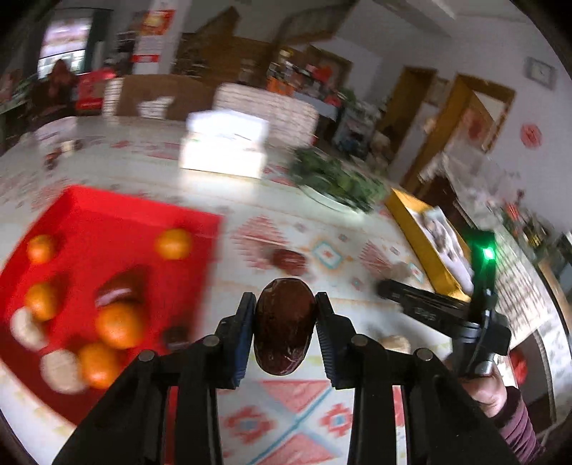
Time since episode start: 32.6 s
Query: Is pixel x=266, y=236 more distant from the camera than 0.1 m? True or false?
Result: True
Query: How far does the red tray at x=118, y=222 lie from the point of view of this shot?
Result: ~0.207 m
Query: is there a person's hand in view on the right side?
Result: yes, lower right
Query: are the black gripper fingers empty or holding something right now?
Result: holding something
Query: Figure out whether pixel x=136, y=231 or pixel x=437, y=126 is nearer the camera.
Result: Pixel x=136, y=231
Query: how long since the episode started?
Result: 32.6 s
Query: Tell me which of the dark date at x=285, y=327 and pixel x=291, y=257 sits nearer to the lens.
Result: The dark date at x=285, y=327
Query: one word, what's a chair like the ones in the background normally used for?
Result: sitting
